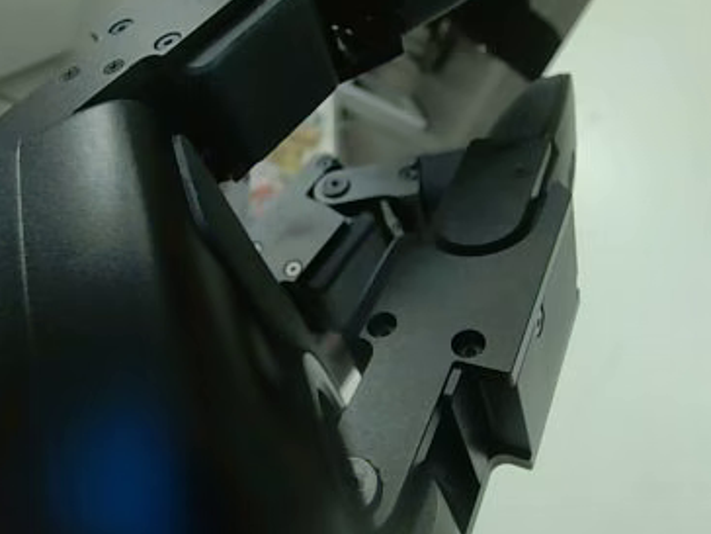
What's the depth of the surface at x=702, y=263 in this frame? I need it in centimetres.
22.0 cm
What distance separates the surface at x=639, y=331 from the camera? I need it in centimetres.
23.7 cm
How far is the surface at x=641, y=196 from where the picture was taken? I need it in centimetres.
26.5 cm
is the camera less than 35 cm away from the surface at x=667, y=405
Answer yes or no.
yes
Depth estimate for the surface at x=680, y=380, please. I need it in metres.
0.209 m
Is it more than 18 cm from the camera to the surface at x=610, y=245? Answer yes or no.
yes
